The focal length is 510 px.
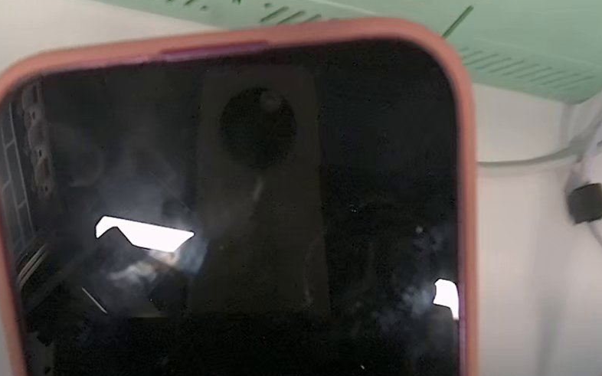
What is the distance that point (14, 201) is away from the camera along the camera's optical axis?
7.6 centimetres

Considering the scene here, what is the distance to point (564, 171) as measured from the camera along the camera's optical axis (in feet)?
0.761

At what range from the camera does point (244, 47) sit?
7.7 cm

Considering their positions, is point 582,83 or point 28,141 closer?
point 28,141

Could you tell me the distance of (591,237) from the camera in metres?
0.227

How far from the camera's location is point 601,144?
239mm

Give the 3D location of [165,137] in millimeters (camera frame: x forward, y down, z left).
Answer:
(79, -7, 21)

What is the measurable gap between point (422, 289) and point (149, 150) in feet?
0.155

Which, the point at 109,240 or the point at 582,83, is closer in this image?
the point at 109,240

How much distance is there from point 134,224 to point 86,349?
0.82 inches

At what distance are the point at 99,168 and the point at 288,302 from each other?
3.6 cm

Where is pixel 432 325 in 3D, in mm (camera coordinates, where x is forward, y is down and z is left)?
(82, 21, -20)

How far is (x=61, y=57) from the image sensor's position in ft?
0.252

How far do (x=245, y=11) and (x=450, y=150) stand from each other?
0.425ft

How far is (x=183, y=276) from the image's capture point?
0.081 meters

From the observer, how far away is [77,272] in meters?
0.079

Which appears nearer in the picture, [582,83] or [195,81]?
[195,81]

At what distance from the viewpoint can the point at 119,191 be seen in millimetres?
79

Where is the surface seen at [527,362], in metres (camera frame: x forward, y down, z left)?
(0.202, 0.064, -0.086)
